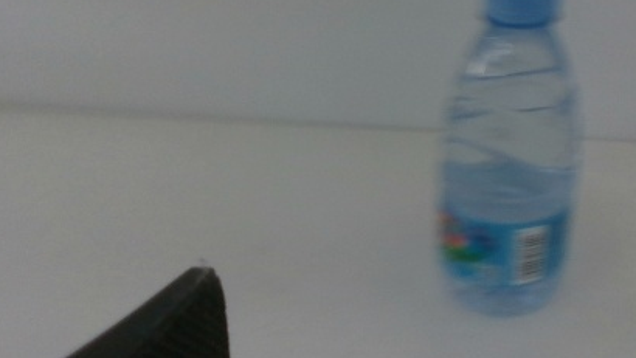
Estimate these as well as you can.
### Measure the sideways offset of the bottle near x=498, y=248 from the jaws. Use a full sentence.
The off-center distance of the bottle near x=498, y=248 from the gripper centerline is 4.0 centimeters right.

